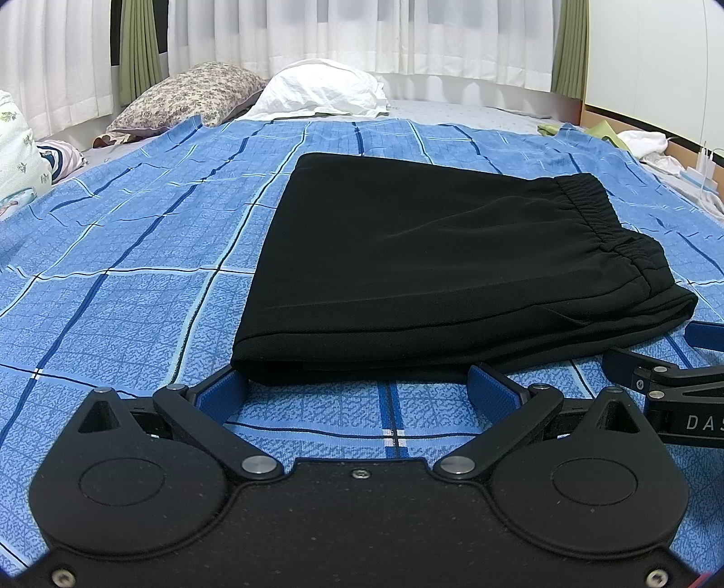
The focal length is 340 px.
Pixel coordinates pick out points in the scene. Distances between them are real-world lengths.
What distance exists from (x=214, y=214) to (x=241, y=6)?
5.196 feet

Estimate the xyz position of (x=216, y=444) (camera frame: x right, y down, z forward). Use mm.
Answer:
(-32, 36, 64)

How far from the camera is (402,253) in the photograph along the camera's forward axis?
215 millimetres

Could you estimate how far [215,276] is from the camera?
20.9 cm

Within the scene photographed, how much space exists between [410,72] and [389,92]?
6.27 inches

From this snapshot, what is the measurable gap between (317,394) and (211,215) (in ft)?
0.736

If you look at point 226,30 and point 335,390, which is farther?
point 226,30

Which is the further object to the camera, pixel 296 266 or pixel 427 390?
pixel 296 266

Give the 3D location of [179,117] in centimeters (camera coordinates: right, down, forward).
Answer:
(-56.1, -51.2, 84.1)

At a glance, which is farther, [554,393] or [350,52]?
[350,52]

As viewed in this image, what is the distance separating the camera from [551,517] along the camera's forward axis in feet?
0.132

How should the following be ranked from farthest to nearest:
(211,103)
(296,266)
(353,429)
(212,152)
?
1. (211,103)
2. (212,152)
3. (296,266)
4. (353,429)

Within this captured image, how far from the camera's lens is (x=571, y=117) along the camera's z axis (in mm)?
1379

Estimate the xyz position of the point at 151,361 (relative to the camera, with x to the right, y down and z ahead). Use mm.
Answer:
(-108, 40, 146)

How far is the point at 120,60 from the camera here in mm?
1074

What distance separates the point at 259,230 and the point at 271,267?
9.4 centimetres

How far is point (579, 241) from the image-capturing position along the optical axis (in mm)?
225

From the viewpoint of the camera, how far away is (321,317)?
5.51 inches

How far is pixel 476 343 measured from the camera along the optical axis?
0.472ft

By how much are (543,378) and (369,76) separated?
1.233m

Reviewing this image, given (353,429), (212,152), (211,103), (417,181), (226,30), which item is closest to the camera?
(353,429)

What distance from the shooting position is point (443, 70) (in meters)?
1.360

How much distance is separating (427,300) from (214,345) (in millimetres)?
108
